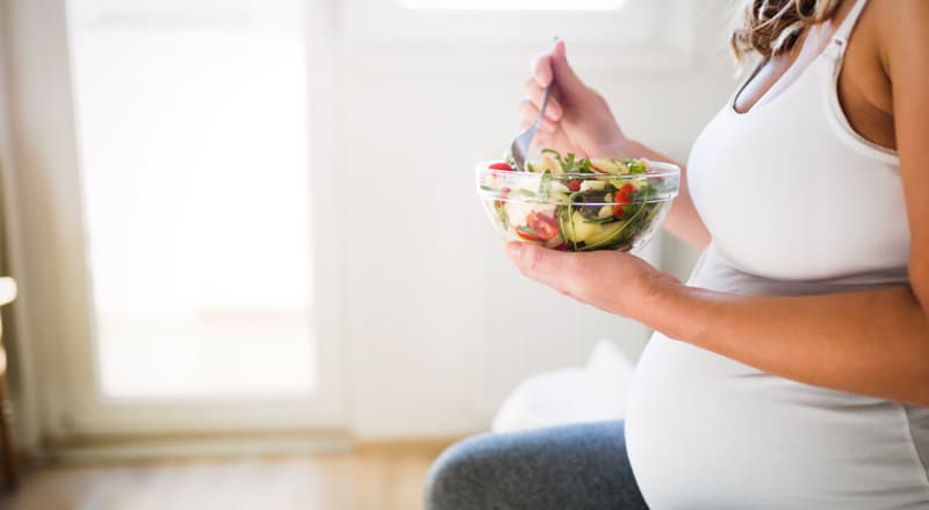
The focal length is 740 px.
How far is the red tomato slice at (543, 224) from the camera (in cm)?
68.0
